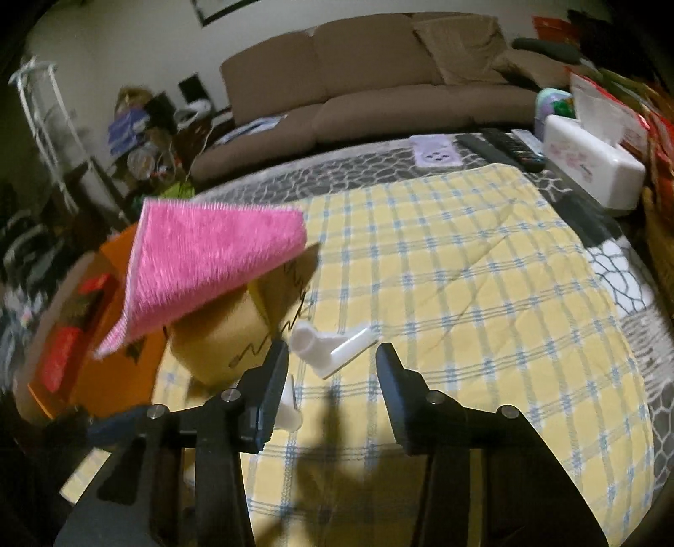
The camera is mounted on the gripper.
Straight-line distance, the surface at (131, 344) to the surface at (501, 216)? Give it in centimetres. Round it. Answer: About 41 cm.
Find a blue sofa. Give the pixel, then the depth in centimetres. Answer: I can't spot any blue sofa.
